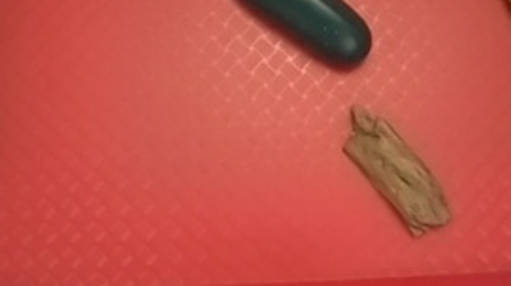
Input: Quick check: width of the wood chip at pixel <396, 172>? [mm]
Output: It's about 23 mm across.
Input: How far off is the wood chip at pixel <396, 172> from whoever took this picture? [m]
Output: That's 0.277 m.
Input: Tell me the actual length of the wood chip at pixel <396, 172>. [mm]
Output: It measures roughly 64 mm.
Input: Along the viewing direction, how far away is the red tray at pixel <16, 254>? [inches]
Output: It's 11.1 in away.
